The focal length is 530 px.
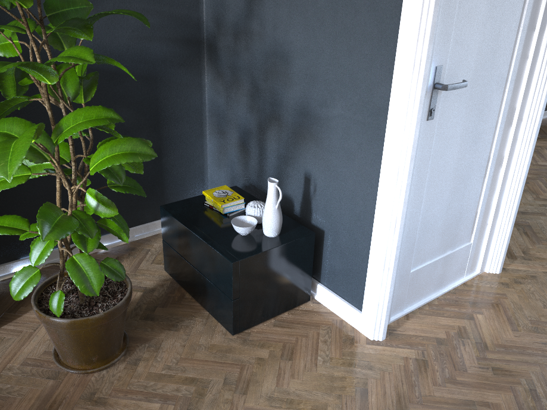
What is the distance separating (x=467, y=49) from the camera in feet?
6.84

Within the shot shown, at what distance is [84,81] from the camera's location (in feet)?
6.62

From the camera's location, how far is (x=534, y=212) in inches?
142

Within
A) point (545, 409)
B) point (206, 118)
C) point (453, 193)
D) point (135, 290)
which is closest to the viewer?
point (545, 409)

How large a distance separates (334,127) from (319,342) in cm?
94

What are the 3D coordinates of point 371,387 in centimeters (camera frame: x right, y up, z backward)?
(39, -73, -209)

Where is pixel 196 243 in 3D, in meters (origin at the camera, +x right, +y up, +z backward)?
(-0.35, -0.18, -2.39)

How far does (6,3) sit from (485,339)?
8.18 ft

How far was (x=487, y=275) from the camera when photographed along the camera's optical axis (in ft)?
9.38

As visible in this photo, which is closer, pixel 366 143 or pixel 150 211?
pixel 366 143

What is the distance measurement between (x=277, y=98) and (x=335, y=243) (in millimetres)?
739

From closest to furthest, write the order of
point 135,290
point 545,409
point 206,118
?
1. point 545,409
2. point 135,290
3. point 206,118

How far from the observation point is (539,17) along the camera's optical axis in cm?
230

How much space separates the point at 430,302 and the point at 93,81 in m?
1.85

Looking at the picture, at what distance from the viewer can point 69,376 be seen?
2091 millimetres

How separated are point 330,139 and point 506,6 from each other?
0.88 m

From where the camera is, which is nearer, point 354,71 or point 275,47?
point 354,71

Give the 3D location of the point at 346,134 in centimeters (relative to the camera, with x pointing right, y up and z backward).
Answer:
(31, 30, -221)

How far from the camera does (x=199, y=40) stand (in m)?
2.89

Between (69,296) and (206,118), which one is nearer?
(69,296)

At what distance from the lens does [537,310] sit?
2584mm

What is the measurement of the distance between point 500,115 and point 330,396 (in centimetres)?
147

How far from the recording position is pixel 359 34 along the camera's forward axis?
2.02 m
